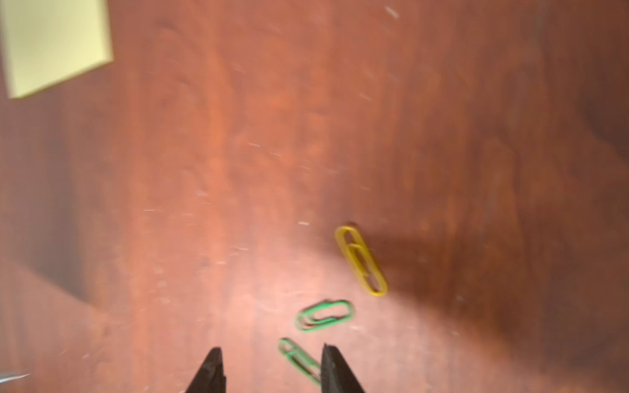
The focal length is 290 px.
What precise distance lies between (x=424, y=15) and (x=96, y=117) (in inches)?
7.90

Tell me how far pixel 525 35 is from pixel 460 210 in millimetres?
51

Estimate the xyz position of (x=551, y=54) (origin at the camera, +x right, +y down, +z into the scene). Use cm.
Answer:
(6.6, -3.7, 9.3)

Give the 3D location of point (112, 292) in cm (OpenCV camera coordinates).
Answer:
(-15.2, 6.7, 19.8)

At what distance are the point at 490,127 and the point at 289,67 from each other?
76 millimetres

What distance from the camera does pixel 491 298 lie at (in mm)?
105

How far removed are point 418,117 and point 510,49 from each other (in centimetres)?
2.9

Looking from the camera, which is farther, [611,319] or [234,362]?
[234,362]

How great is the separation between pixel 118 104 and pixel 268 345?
0.535 feet

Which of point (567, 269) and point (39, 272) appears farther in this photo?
point (39, 272)

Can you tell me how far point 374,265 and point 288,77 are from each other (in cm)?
8.1

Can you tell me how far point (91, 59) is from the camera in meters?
0.175

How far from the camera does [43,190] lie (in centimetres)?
22.3

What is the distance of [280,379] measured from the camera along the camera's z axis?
0.144m

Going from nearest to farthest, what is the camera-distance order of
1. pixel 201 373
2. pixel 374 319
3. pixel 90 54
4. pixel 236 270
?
pixel 201 373 < pixel 374 319 < pixel 236 270 < pixel 90 54

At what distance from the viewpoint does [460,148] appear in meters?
0.104

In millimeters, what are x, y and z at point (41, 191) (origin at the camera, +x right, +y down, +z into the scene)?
(-241, -4, 225)

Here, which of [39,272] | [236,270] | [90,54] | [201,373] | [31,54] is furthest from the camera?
[39,272]

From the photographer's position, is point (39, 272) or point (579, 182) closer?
point (579, 182)

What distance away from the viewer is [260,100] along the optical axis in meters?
0.130

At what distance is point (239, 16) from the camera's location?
128mm

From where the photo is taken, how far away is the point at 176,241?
16.3 centimetres

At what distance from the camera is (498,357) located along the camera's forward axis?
107 mm
